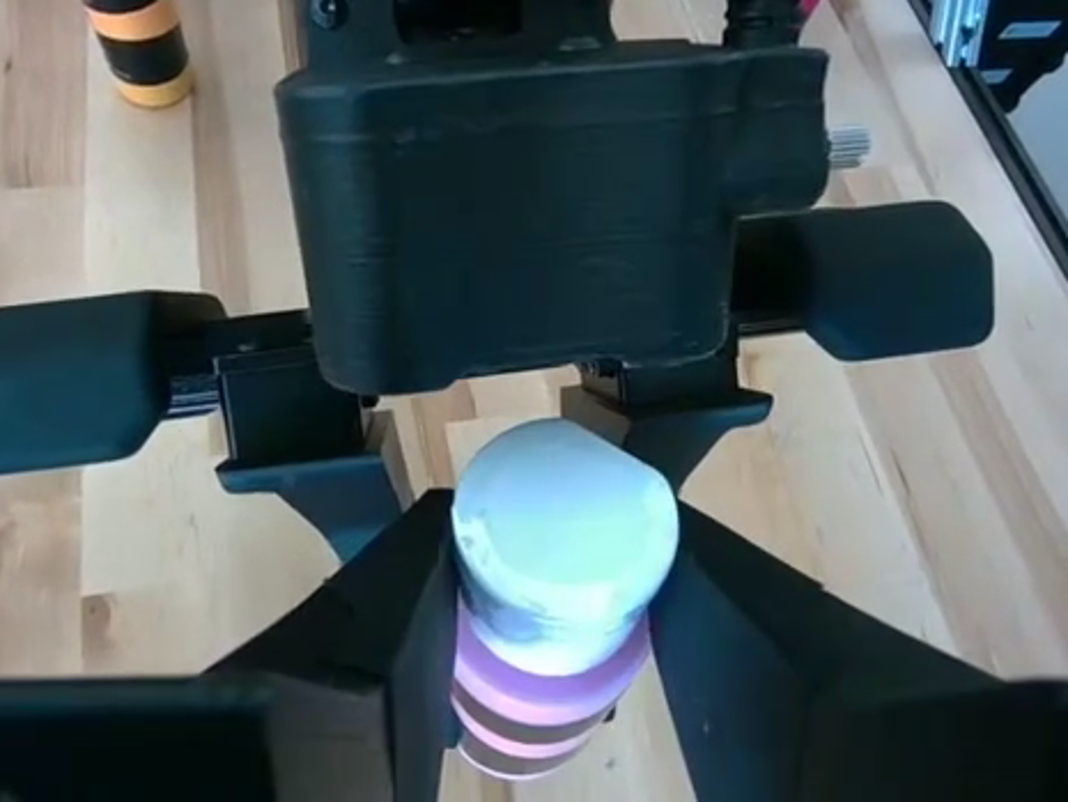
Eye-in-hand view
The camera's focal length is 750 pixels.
1. Is the white cap small enough across to fit a 4cm opening? Answer yes or no.
yes
2. If I'm looking through this camera, how far away is the white cap? I need it in centimetres. Reply in plain English.
Close to 8.9cm.
